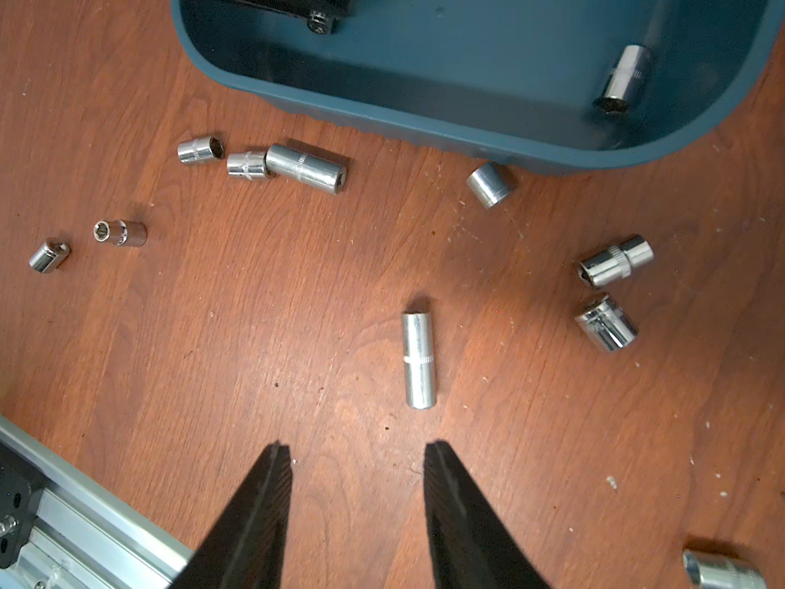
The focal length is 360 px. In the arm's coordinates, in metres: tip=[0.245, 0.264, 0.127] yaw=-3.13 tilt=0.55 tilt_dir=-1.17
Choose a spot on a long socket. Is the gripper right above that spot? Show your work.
Long socket: at (418, 359)
Going straight down, the gripper lands at: (411, 371)
Error right in the image ~ 0.004 m
Error up in the image ~ 0.007 m
Image right, in the arm's axes = (cos(yaw), sin(yaw)) = (cos(-3.13), sin(-3.13)) = (-1.000, -0.012)
Image up, in the arm's axes = (-sin(yaw), cos(yaw)) = (0.012, -1.000)
Move = error right * image right + error up * image up = 0.004 * (-1.000, -0.012) + 0.007 * (0.012, -1.000) = (-0.004, -0.007) m
Goal = tip + move = (0.245, 0.264) + (-0.004, -0.007) = (0.241, 0.257) m
Length of the move = sqrt((-0.004)**2 + (-0.007)**2) = 0.008 m
Lined up (within 0.02 m)? 0.008 < 0.02, so yes
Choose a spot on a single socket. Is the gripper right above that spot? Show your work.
Single socket: at (490, 184)
Going straight down, the gripper lands at: (411, 371)
Error right in the image ~ 0.042 m
Error up in the image ~ 0.093 m
Image right, in the arm's axes = (cos(yaw), sin(yaw)) = (cos(-3.13), sin(-3.13)) = (-1.000, -0.012)
Image up, in the arm's axes = (-sin(yaw), cos(yaw)) = (0.012, -1.000)
Move = error right * image right + error up * image up = 0.042 * (-1.000, -0.012) + 0.093 * (0.012, -1.000) = (-0.041, -0.094) m
Goal = tip + move = (0.245, 0.264) + (-0.041, -0.094) = (0.204, 0.170) m
Length of the move = sqrt((-0.041)**2 + (-0.094)**2) = 0.103 m
Lined up (within 0.02 m)? 0.103 >= 0.02, so no
